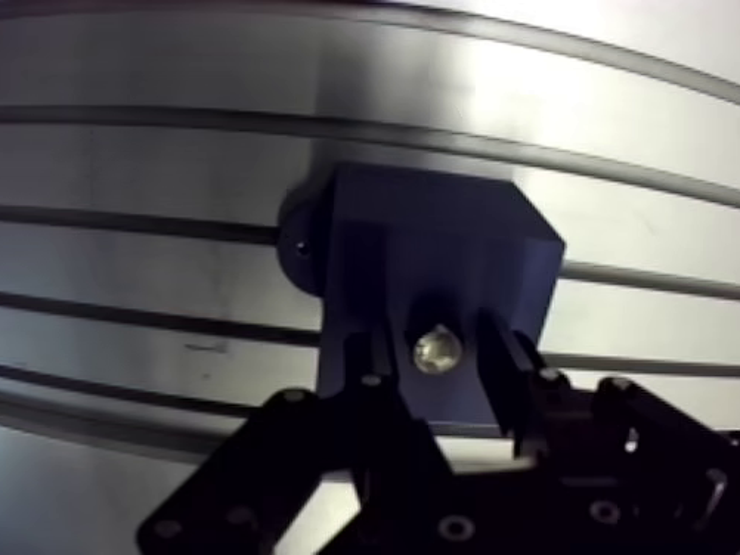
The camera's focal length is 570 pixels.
the spot at pixel [231, 443] depth value: 112 millimetres
the dark blue block at [437, 251]–the spot at pixel [343, 171] distance: 62 millimetres
the spot at pixel [179, 473] or the dark blue block at [437, 251] farther away: the spot at pixel [179, 473]
camera depth of the spot at pixel [343, 171]: 214 millimetres
measured depth of the spot at pixel [285, 27]: 205 millimetres
